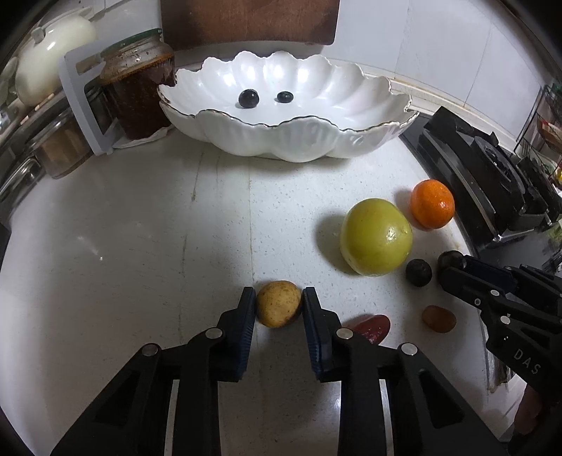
(1) The white scalloped bowl near (342, 113) is the target. Does the mottled tan-yellow small fruit near (278, 298) need to go farther from the camera or closer to it to reach it? Answer with one word.
Solution: farther
(2) Does the mottled tan-yellow small fruit near (278, 298) have a width larger than 3.7 centimeters? Return a boolean.
Solution: false
(3) To reach the white scalloped bowl near (342, 113) in this image, which way should the mottled tan-yellow small fruit near (278, 298) go vertically?
Solution: up
